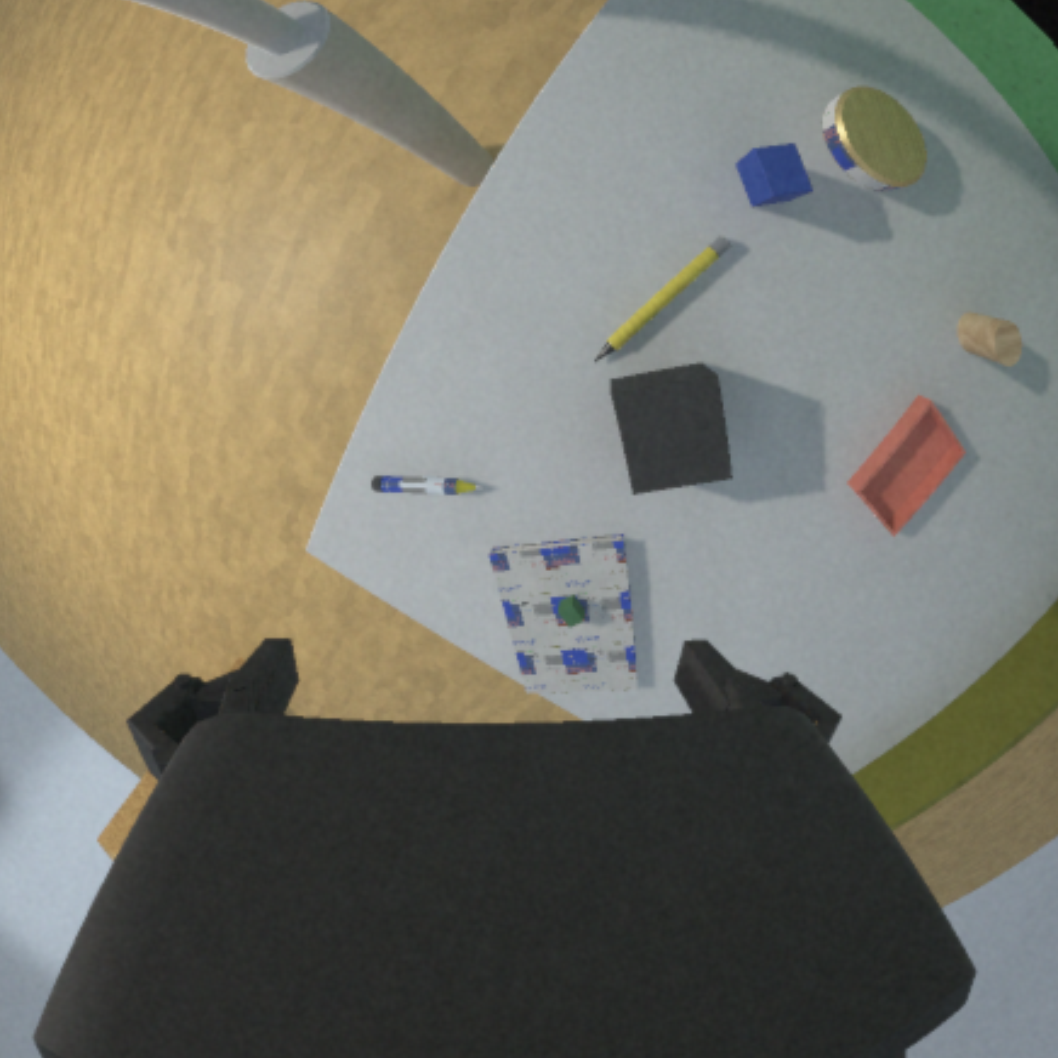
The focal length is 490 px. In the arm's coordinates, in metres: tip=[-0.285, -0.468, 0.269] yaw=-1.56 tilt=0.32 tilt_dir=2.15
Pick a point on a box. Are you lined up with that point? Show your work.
Box: pixel (673, 428)
Going straight down, the gripper lands at: (572, 401)
Gap right in the picture ≈ 0.075 m
Gap up in the picture ≈ 0.005 m, after correcting for the viewing angle (in raw pixels, the point is below the landing spot)
Picture right, in the arm's axes = (cos(yaw), sin(yaw)) = (cos(-1.56), sin(-1.56)) = (0.011, -1.000)
Picture up, in the arm's axes = (-sin(yaw), cos(yaw)) = (1.000, 0.011)
Move = gap right · picture right + gap up · picture up = 0.075 · (0.011, -1.000) + 0.005 · (1.000, 0.011) = (0.006, -0.075) m
New position = tip + move = (-0.285, -0.468) + (0.006, -0.075) = (-0.279, -0.543) m
Distance to move = √(0.006² + (-0.075)²) = 0.075 m
Lined up (within 0.02 m)? 0.075 ≥ 0.02, so no
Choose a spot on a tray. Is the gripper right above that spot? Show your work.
Tray: pixel (908, 464)
Going straight down, the gripper lands at: (572, 401)
Gap right in the picture ≈ 0.320 m
Gap up in the picture ≈ 0.010 m, after correcting for the viewing angle (in raw pixels, the point is below the landing spot)
Picture right, in the arm's axes = (cos(yaw), sin(yaw)) = (cos(-1.56), sin(-1.56)) = (0.011, -1.000)
Picture up, in the arm's axes = (-sin(yaw), cos(yaw)) = (1.000, 0.011)
Move = gap right · picture right + gap up · picture up = 0.320 · (0.011, -1.000) + 0.010 · (1.000, 0.011) = (0.014, -0.320) m
New position = tip + move = (-0.285, -0.468) + (0.014, -0.320) = (-0.271, -0.788) m
Distance to move = √(0.014² + (-0.320)²) = 0.320 m
Lined up (within 0.02 m)? 0.320 ≥ 0.02, so no
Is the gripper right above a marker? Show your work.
Marker: pixel (666, 297)
Going straight down, the gripper lands at: (572, 401)
Gap right in the picture ≈ 0.064 m
Gap up in the picture ≈ 0.096 m
Picture right, in the arm's axes = (cos(yaw), sin(yaw)) = (cos(-1.56), sin(-1.56)) = (0.011, -1.000)
Picture up, in the arm's axes = (-sin(yaw), cos(yaw)) = (1.000, 0.011)
Move = gap right · picture right + gap up · picture up = 0.064 · (0.011, -1.000) + 0.096 · (1.000, 0.011) = (0.097, -0.063) m
New position = tip + move = (-0.285, -0.468) + (0.097, -0.063) = (-0.188, -0.531) m
Distance to move = √(0.097² + (-0.063)²) = 0.116 m
Lined up (within 0.02 m)? 0.116 ≥ 0.02, so no
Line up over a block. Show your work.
Block: pixel (571, 610)
Going straight down, the gripper lands at: (572, 401)
Gap right in the picture ≈ 0.024 m
Gap up in the picture ≈ -0.187 m
Picture right, in the arm's axes = (cos(yaw), sin(yaw)) = (cos(-1.56), sin(-1.56)) = (0.011, -1.000)
Picture up, in the arm's axes = (-sin(yaw), cos(yaw)) = (1.000, 0.011)
Move = gap right · picture right + gap up · picture up = 0.024 · (0.011, -1.000) + (-0.187) · (1.000, 0.011) = (-0.187, -0.026) m
New position = tip + move = (-0.285, -0.468) + (-0.187, -0.026) = (-0.472, -0.494) m
Distance to move = √((-0.187)² + (-0.026)²) = 0.189 m
Lined up to begin with (within 0.02 m)? 0.189 ≥ 0.02, so no
